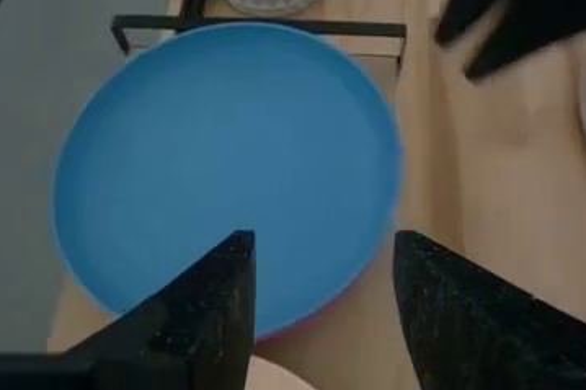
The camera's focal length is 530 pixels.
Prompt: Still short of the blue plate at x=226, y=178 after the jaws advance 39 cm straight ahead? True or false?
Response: false

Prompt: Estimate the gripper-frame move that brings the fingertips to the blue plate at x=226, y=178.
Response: left: 4.7 cm, down: 5.9 cm, forward: 19.8 cm

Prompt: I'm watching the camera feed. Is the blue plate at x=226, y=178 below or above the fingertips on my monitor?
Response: above

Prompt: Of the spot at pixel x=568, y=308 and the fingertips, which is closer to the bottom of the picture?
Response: the spot at pixel x=568, y=308

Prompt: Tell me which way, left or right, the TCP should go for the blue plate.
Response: left

